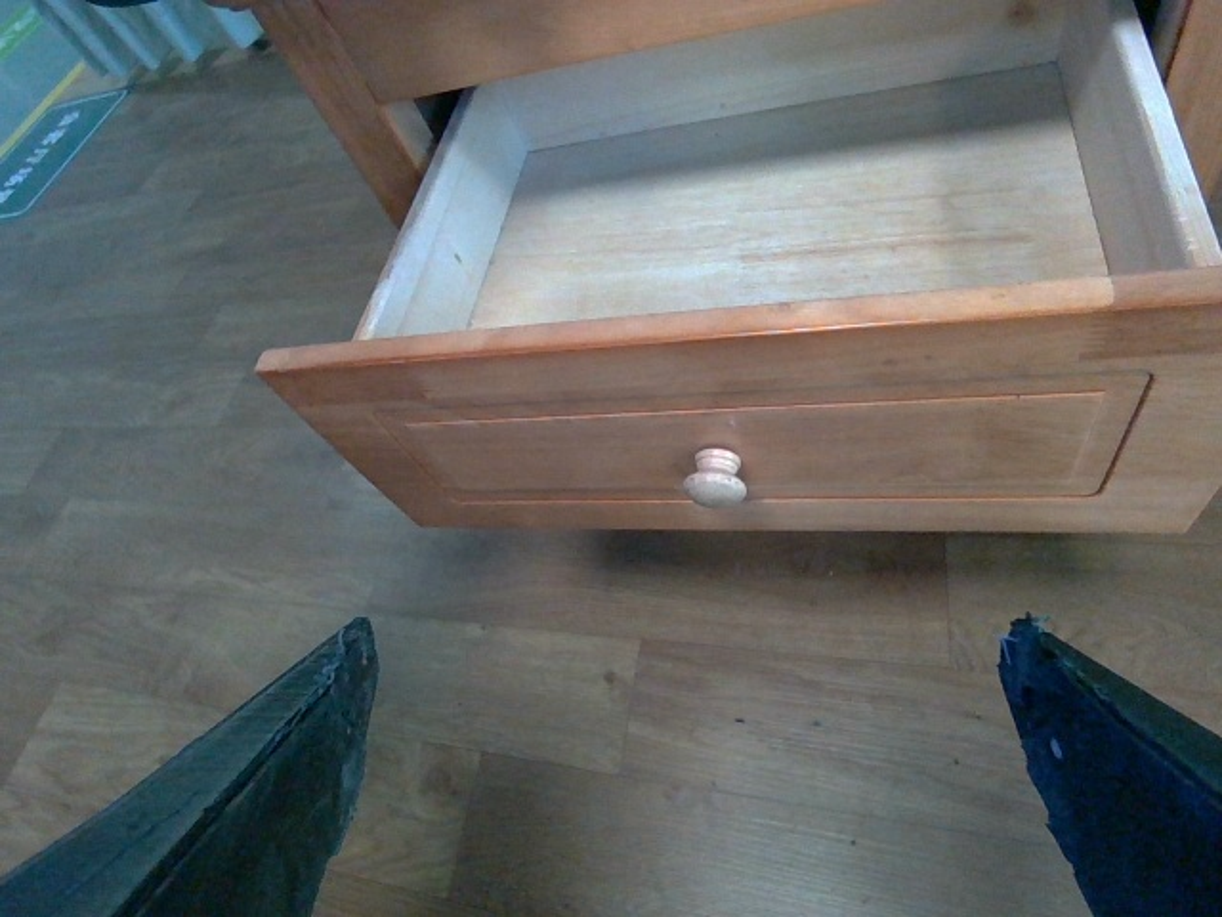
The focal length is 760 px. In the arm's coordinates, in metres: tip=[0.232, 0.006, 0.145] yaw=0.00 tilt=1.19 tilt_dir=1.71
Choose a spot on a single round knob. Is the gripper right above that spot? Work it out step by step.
Single round knob: at (716, 480)
Spot straight below the gripper: below the picture
Error right in the picture ~ -0.016 m
Error up in the picture ~ 0.137 m
Picture right, in the arm's axes = (cos(yaw), sin(yaw)) = (cos(0.00), sin(0.00)) = (1.000, 0.000)
Picture up, in the arm's axes = (-sin(yaw), cos(yaw)) = (0.000, 1.000)
Move = error right * picture right + error up * picture up = -0.016 * (1.000, 0.000) + 0.137 * (0.000, 1.000) = (-0.016, 0.137) m
Target = tip + move = (0.232, 0.006) + (-0.016, 0.137) = (0.216, 0.143) m
Distance to move = sqrt((-0.016)**2 + 0.137**2) = 0.138 m
Lined up (within 0.02 m)? 0.138 >= 0.02, so no
